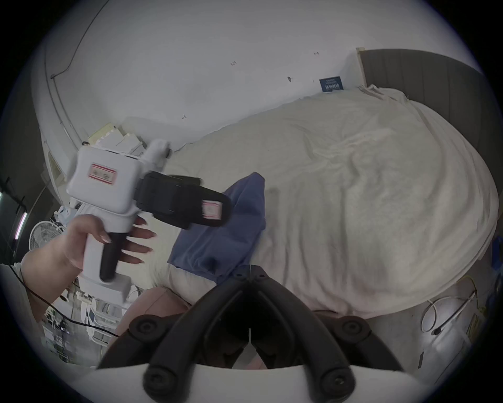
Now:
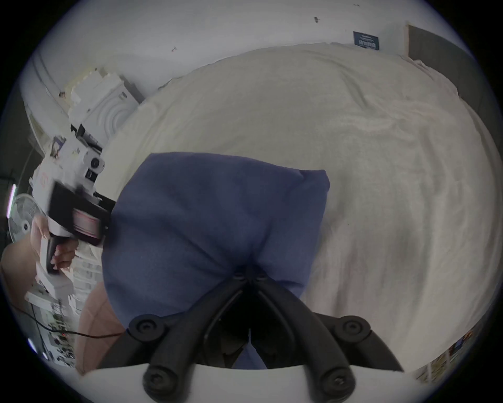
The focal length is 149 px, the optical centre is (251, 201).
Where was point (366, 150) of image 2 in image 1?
[308, 182]
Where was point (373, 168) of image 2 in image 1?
[311, 188]
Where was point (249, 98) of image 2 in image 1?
[252, 166]
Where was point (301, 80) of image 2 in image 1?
[279, 149]
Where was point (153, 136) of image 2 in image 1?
hidden
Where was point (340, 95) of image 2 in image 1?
[299, 154]
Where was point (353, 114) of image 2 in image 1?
[304, 165]
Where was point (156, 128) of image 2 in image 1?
hidden
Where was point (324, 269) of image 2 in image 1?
[292, 228]
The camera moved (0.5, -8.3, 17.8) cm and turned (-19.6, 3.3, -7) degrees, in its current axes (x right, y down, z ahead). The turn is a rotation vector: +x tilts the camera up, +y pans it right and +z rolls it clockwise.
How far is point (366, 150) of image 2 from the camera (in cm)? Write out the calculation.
Same point in image 1: (308, 182)
Lens distortion: too large to triangulate
Estimated depth ≈ 11.7 cm
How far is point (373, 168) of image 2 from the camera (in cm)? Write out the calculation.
Same point in image 1: (311, 188)
Lens distortion: too large to triangulate
Estimated depth ≈ 10.8 cm
